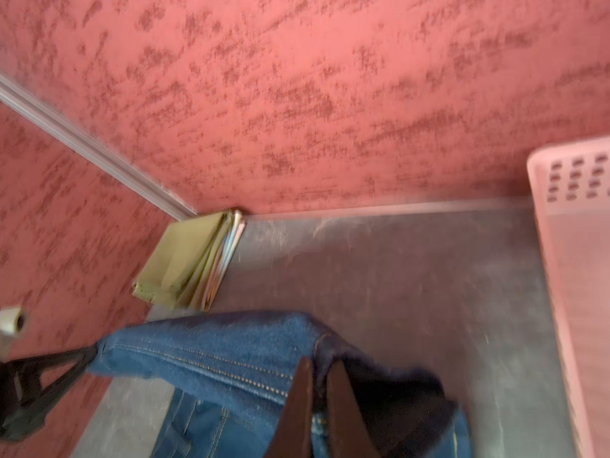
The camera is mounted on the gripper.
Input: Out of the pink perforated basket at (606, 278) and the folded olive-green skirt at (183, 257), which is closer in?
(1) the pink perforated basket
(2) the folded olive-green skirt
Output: (1)
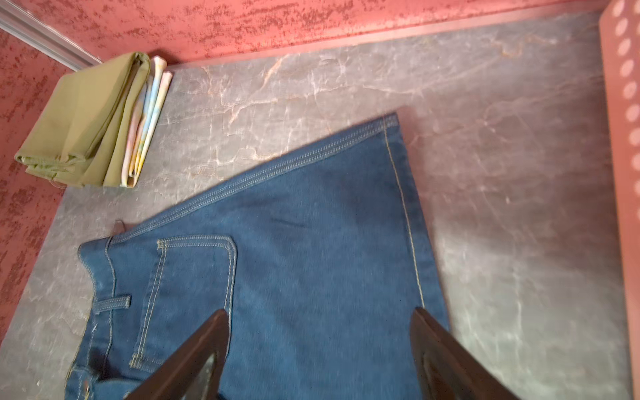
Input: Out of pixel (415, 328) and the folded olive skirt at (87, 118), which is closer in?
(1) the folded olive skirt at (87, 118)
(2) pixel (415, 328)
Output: (2)
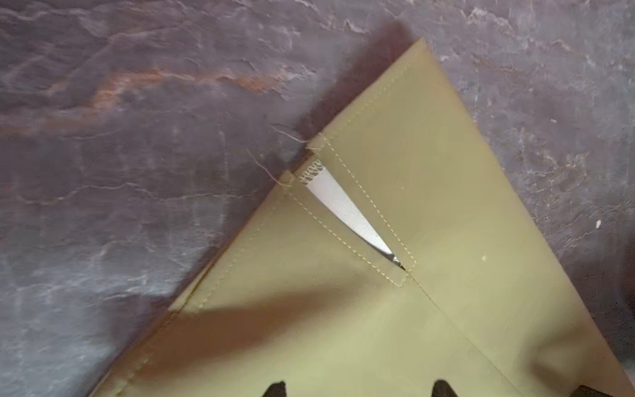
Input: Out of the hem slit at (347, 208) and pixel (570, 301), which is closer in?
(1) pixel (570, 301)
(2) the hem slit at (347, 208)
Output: (2)
